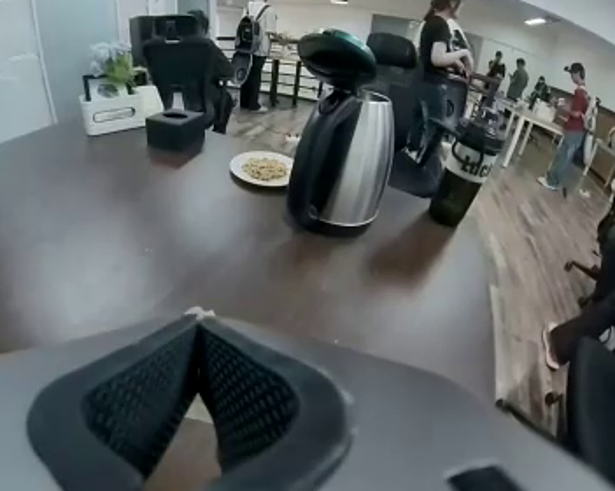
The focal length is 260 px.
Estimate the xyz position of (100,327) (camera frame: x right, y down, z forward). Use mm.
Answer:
(-209, 100, 225)

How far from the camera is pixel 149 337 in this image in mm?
84

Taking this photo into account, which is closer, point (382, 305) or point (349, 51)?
point (349, 51)

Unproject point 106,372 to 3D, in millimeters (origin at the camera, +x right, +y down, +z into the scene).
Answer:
(-48, 36, 53)

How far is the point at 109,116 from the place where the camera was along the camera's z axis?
0.540 metres

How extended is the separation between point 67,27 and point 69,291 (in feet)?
10.756

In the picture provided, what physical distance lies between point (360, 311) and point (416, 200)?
343 mm

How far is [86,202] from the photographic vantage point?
346 mm

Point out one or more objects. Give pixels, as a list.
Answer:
- tea bag (195, 314)

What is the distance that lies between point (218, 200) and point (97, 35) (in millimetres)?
3335

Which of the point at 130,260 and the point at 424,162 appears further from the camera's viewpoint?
the point at 424,162

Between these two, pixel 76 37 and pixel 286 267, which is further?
pixel 76 37

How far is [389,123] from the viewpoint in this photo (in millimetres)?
366

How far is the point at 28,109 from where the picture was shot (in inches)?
55.36

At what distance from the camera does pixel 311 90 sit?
13.531 ft

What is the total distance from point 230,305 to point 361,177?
24.6 cm

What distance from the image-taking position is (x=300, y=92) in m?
4.137

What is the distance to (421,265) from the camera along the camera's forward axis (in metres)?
0.437
